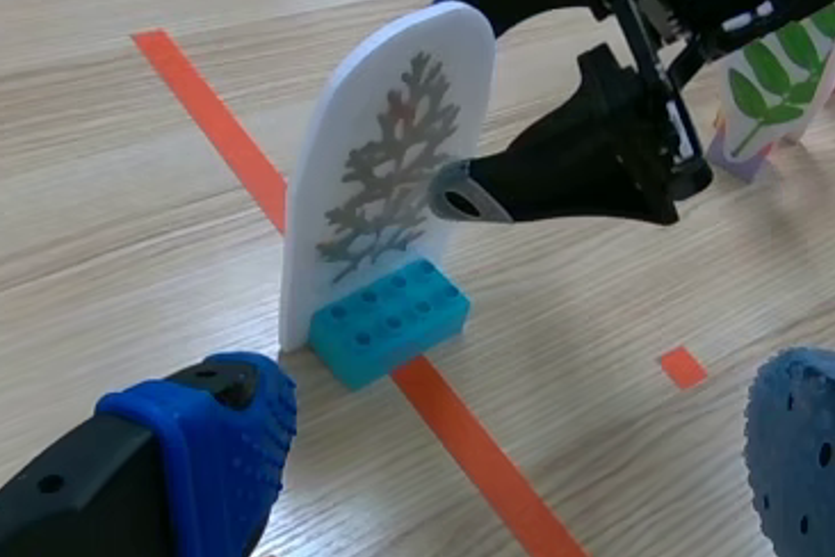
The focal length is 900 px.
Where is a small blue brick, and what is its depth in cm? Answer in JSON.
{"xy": [368, 332], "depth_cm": 37.3}
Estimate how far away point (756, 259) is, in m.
0.486
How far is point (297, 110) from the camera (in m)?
0.492
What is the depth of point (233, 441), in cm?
10.9
